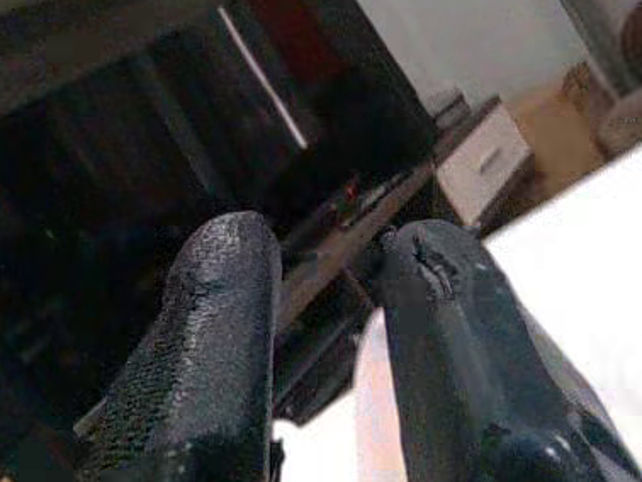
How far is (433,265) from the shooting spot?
8.4 cm

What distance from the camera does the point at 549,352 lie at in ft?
0.231

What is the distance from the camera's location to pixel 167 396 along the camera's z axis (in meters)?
0.063

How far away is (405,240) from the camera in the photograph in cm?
9.8

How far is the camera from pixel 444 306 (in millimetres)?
76
